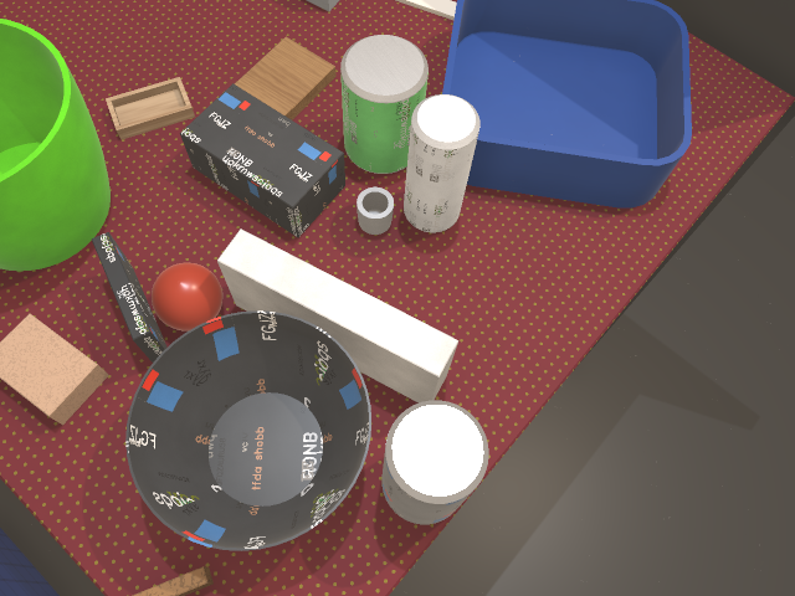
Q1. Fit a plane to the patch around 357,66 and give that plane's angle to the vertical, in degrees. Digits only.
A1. 90

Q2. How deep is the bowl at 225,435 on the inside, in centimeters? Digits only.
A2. 8

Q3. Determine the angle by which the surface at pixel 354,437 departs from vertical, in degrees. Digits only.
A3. 23

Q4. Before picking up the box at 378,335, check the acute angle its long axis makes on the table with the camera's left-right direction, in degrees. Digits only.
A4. 28

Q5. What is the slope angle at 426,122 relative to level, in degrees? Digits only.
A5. 1

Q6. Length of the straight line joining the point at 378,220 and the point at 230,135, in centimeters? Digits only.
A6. 15

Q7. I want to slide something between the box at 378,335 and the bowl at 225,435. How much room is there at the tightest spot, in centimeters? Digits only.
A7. 1

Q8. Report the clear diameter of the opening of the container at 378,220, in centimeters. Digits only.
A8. 2

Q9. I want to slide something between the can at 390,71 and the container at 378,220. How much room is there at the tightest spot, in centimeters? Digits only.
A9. 3

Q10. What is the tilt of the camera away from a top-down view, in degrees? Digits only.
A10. 24

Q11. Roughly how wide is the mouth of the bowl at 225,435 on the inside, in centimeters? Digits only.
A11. 16

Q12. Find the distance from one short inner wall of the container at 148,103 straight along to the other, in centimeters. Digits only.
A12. 7

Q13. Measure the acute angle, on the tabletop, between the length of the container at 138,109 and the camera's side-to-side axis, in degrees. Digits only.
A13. 24

